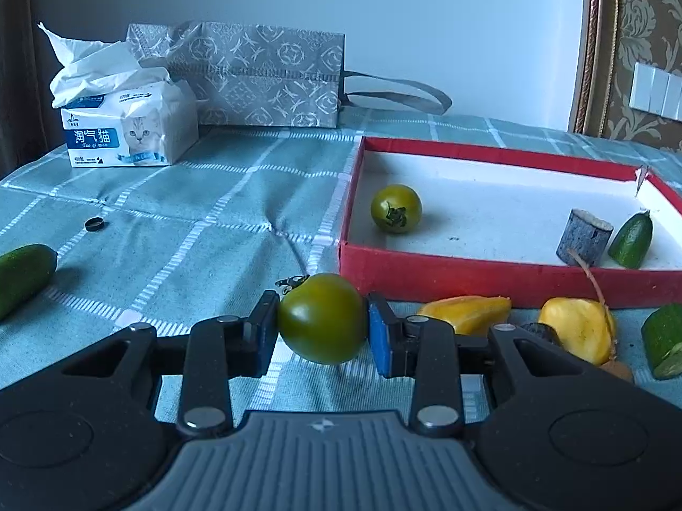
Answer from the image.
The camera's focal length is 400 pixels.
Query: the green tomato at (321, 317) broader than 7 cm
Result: no
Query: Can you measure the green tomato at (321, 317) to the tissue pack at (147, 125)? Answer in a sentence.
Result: The straight-line distance between the green tomato at (321, 317) and the tissue pack at (147, 125) is 30.4 cm.
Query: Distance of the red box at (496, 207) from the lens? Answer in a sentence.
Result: Judging by eye, the red box at (496, 207) is 30.8 cm from the camera.
